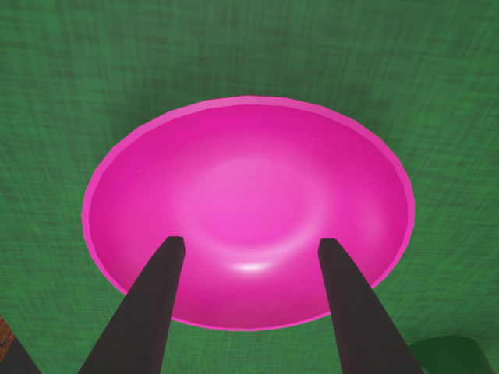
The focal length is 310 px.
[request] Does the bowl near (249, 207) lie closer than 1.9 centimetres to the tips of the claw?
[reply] Nope
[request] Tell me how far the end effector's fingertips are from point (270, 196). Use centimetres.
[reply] 4.4
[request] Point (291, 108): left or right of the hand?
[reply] right
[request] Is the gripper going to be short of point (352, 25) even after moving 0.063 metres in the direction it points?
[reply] Nope
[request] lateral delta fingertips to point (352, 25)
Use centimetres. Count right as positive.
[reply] 4.2
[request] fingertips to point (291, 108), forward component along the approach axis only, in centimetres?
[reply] 2.0
